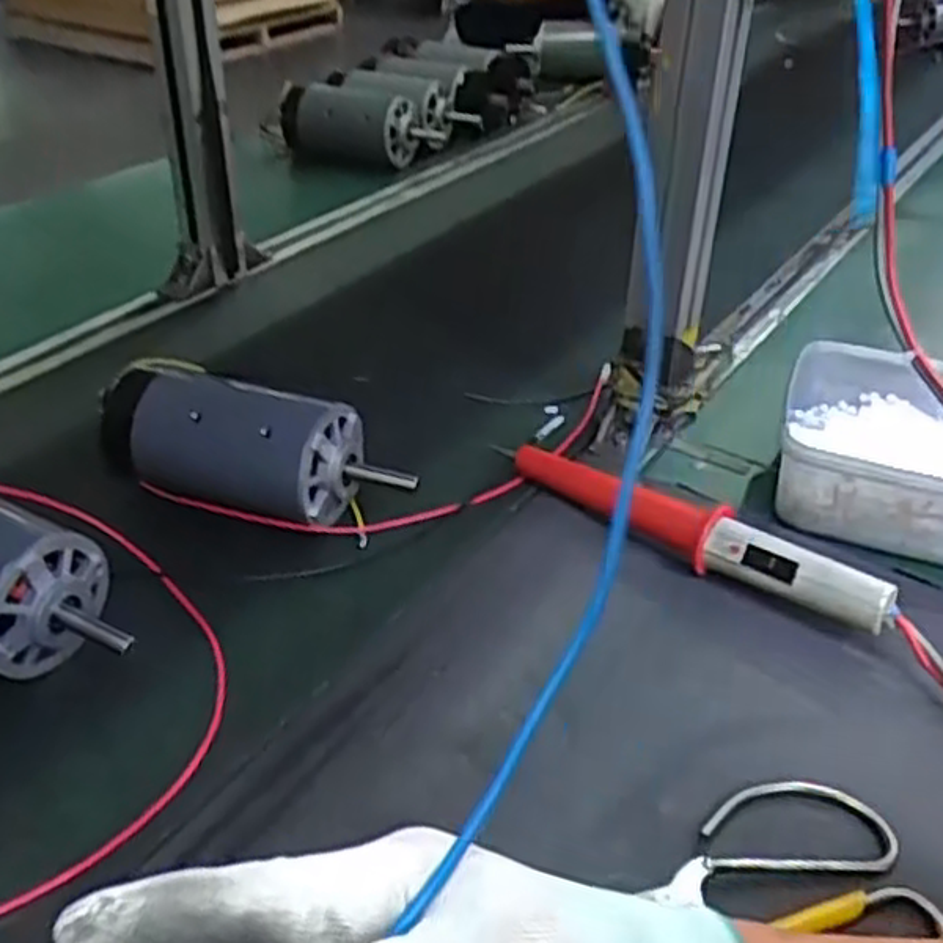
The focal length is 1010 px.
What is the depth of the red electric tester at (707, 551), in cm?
61.1
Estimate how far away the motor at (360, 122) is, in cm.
125.7
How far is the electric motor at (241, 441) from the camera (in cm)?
64.7
